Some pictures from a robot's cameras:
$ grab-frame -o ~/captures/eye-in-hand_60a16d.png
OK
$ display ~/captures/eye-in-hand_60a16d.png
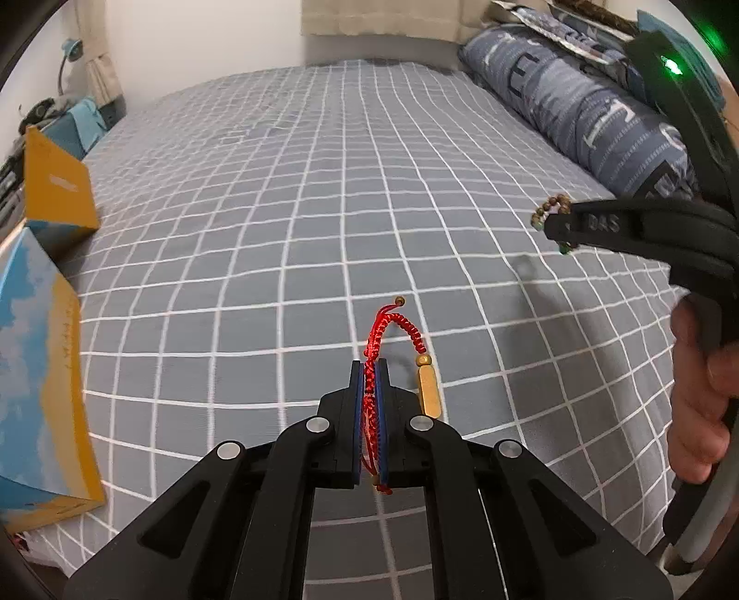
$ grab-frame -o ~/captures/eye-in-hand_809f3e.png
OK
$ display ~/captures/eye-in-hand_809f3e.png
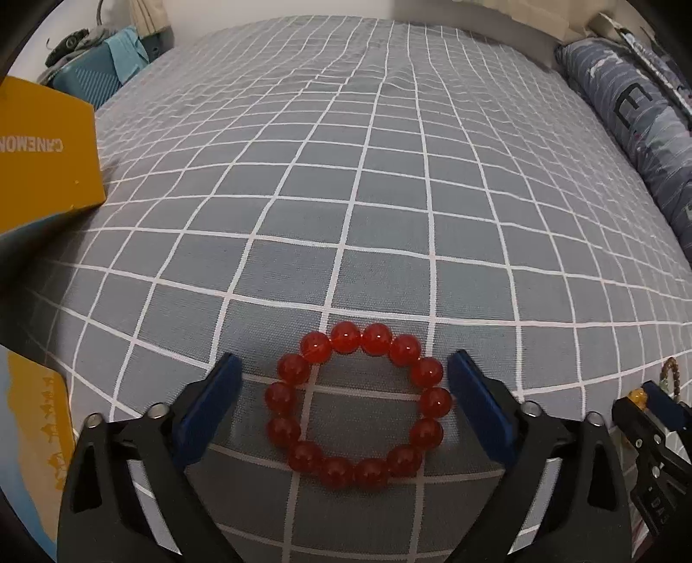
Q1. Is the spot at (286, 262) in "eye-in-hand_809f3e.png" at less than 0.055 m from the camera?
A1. nope

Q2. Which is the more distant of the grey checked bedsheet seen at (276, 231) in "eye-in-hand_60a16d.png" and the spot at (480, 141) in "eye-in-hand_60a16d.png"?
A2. the spot at (480, 141) in "eye-in-hand_60a16d.png"

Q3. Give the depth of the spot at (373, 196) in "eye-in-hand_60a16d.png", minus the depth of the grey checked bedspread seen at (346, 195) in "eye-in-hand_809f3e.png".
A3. 0.14 m

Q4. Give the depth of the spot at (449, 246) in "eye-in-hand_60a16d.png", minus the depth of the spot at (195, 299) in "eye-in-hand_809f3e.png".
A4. 0.13 m

